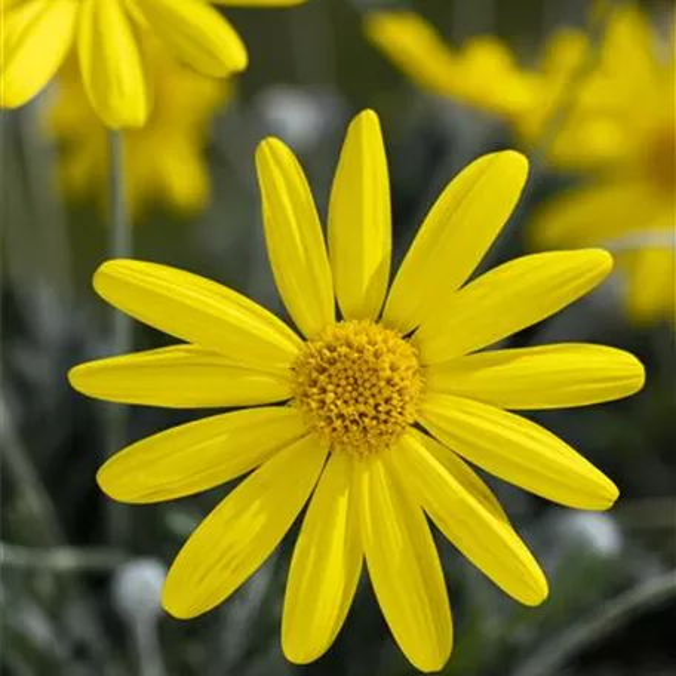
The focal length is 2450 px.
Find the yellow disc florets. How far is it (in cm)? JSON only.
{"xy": [358, 386], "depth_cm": 22.7}
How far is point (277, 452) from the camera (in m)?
0.23
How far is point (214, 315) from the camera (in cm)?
22.0
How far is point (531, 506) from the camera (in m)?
0.32
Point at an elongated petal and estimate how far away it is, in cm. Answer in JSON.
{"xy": [178, 378], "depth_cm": 22.1}
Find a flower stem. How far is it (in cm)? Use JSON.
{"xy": [117, 317], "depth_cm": 25.4}
